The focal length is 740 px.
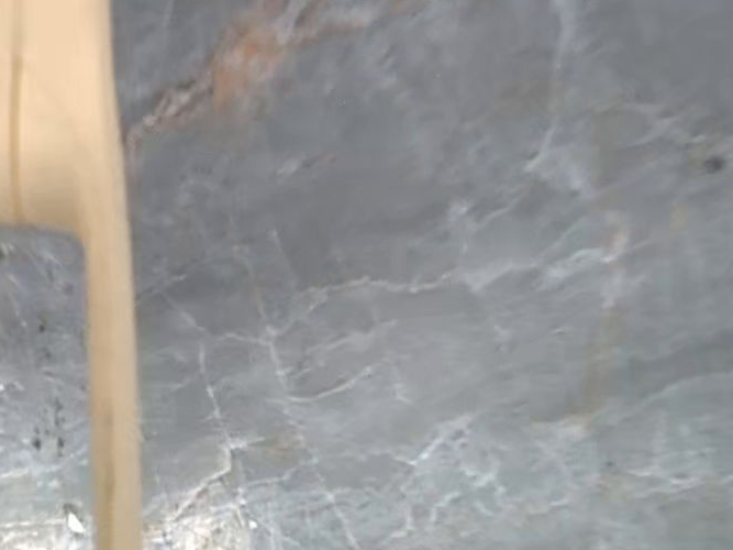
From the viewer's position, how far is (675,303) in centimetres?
18.5

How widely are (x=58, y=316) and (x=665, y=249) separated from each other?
126mm

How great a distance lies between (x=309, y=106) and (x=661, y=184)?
76 millimetres

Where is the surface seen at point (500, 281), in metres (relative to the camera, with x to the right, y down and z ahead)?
(0.024, 0.001, 0.168)

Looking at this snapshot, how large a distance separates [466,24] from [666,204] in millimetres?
56

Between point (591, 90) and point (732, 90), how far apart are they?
0.030 metres

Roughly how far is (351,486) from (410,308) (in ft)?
0.123

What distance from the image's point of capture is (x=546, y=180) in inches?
6.63

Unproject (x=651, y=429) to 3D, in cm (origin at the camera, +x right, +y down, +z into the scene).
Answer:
(5.7, 3.1, 18.8)

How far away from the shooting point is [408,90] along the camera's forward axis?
0.153 m

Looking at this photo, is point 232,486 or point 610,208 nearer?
point 232,486

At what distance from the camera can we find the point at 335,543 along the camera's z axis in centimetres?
16.5

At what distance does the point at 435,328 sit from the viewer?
0.165 m

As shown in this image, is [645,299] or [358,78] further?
[645,299]

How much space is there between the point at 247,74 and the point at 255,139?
0.038ft

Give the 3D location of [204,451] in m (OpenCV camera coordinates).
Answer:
(-0.033, 0.034, 0.149)

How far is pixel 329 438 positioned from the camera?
16.0 centimetres

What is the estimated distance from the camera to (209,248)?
0.469 ft

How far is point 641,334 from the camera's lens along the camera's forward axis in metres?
0.183

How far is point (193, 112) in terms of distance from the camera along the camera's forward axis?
0.137 m

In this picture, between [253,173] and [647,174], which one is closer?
[253,173]
